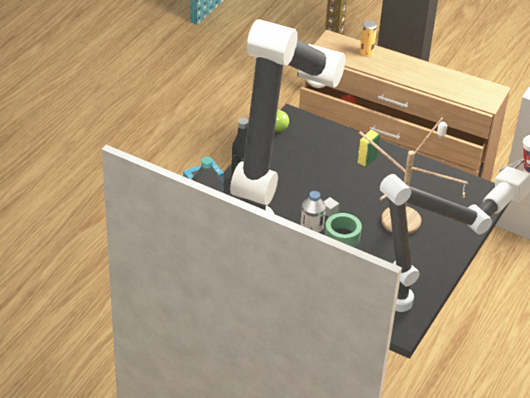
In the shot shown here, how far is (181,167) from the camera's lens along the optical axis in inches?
207.20

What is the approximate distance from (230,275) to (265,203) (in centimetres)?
43.5

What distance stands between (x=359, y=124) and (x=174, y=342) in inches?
64.38

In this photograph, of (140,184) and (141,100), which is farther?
(141,100)

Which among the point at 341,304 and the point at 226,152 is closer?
the point at 341,304

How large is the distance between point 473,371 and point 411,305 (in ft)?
3.535

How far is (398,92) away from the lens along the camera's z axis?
4794 mm

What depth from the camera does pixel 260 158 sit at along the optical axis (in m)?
3.579

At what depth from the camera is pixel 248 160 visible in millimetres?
3591

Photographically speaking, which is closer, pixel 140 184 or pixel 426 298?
pixel 140 184

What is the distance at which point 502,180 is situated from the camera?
3.453m

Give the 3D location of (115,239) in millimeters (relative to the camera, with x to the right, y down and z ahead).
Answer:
(-393, 106, 3407)

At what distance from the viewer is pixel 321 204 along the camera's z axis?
3687mm

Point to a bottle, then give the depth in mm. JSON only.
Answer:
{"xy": [313, 212], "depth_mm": 3678}

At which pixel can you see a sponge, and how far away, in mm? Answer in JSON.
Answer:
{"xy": [368, 149], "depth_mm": 3722}

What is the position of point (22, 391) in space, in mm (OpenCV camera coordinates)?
(-820, 652, 4384)

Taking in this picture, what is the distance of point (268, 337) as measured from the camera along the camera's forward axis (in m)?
3.321

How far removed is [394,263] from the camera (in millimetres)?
3476

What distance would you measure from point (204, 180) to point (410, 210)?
26.62 inches
